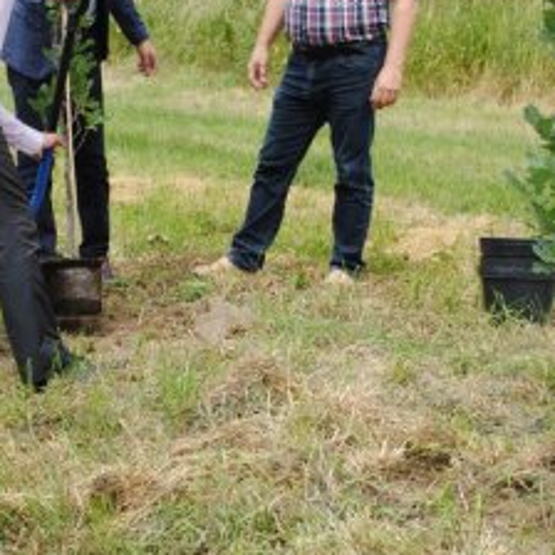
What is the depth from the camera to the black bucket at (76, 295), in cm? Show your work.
Edge pixels: (72, 258), (72, 323)
Real size parallel to the image plane ≈ 26.1 cm
Size in the image = 323 − 258 = 65 px
Focal length ≈ 1550 px
Distance from the camera = focal length × real size / size in the image = 1550 × 26.1 / 65 = 622.4 cm
